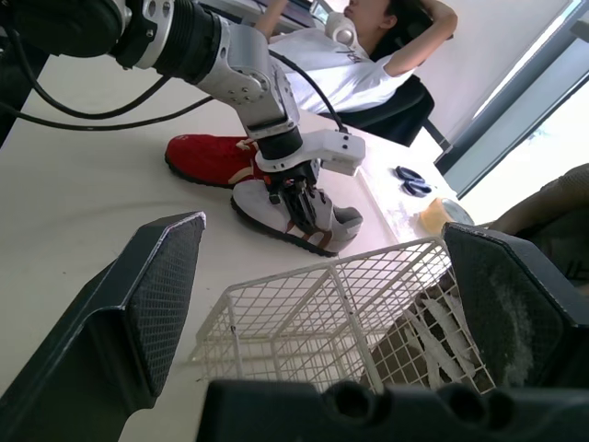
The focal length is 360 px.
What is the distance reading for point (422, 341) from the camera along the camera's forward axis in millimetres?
256

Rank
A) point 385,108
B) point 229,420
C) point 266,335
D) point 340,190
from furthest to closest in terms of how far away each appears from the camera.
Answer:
1. point 385,108
2. point 340,190
3. point 266,335
4. point 229,420

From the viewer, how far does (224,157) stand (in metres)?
0.432

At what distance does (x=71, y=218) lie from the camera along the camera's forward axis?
0.334m

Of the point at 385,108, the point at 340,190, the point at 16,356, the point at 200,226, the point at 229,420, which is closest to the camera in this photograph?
the point at 229,420

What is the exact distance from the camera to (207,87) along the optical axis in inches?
12.31

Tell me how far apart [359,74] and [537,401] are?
1073 mm

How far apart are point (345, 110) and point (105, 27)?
34.22 inches

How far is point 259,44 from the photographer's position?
314 mm

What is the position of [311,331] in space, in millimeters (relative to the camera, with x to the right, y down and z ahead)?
(17, 114, 366)

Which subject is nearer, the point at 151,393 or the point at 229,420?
the point at 229,420

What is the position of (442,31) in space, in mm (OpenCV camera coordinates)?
(407, -515, 994)

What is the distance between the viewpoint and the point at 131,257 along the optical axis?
6.9cm

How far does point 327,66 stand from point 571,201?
925mm

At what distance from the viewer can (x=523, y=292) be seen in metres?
0.067

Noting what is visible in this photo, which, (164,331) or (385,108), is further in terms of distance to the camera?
(385,108)

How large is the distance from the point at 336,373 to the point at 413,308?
0.116 m

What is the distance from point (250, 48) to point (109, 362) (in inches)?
11.82

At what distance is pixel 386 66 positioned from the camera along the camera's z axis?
1014mm

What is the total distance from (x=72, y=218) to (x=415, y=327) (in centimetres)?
31.4

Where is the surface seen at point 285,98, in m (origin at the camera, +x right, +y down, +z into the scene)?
(-0.009, -0.117, 0.353)

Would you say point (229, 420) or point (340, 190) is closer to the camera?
point (229, 420)

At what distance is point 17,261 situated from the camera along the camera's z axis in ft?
0.939
